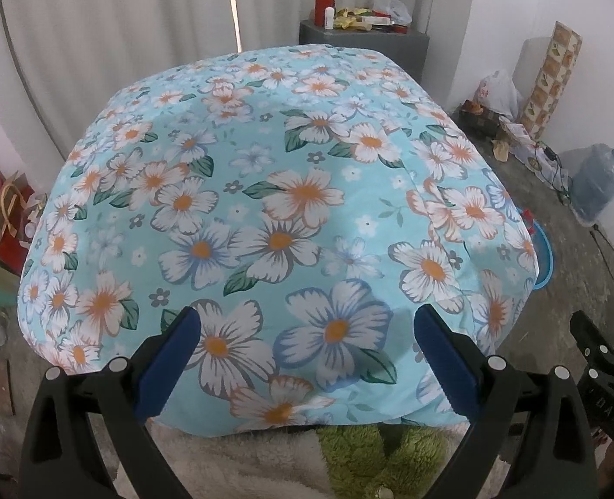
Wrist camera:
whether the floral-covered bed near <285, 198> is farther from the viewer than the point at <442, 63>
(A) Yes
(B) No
B
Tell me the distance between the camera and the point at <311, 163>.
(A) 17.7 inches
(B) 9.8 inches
B
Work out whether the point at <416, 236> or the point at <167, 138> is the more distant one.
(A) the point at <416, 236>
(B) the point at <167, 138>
B
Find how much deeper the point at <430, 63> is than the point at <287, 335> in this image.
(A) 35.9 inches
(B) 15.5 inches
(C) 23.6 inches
A
